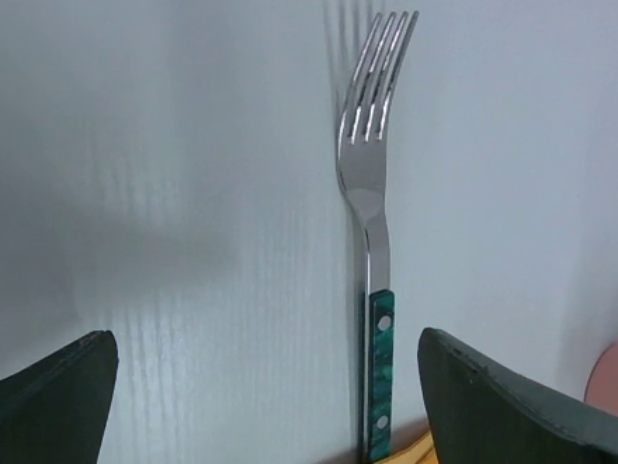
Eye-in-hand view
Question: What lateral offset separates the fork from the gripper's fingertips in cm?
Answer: Looks like 3.4 centimeters right.

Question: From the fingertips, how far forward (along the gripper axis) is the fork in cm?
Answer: Around 8.1 centimeters to go.

